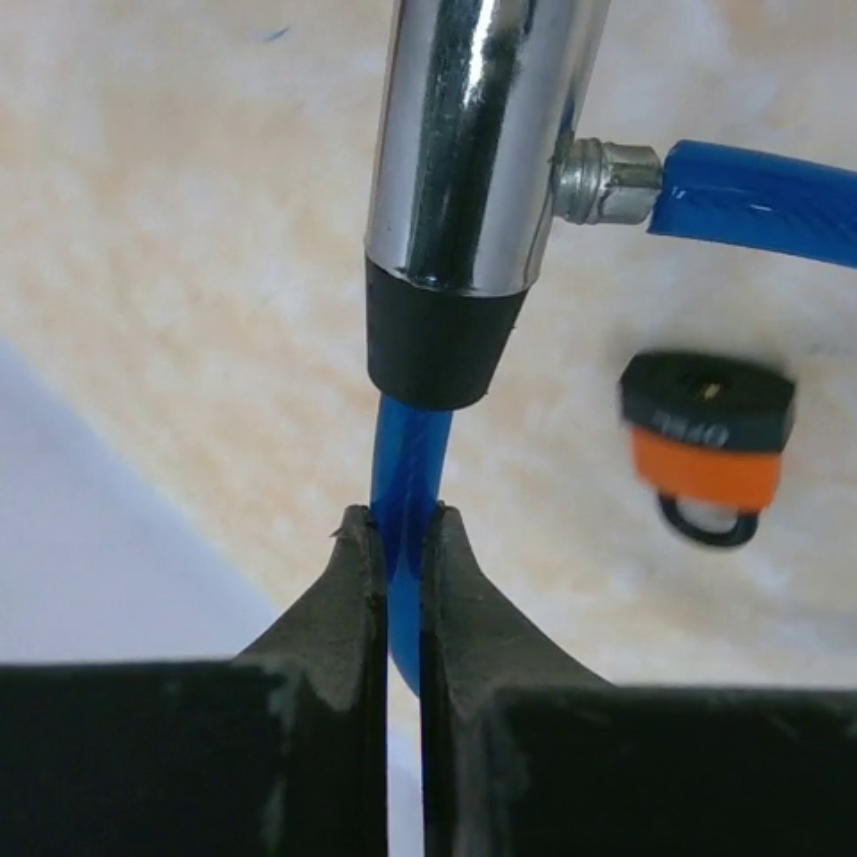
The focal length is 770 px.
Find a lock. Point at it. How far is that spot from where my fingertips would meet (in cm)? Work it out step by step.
Where the fingertips would meet: at (410, 529), depth ≈ 14.9 cm
Lock: at (706, 402), depth ≈ 20.9 cm
Ahead = object depth - fingertip depth = 20.9 - 14.9 = 6.0 cm
Right of the fingertips ≈ 8.0 cm
Down from the fingertips ≈ -2.6 cm
Straight-line distance = √(ahead² + right² + down²) = √(6.0² + 8.0² + (-2.6)²) = 10.3 cm
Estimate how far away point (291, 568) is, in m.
0.470
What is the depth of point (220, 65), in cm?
25.2
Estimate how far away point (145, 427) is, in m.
0.456
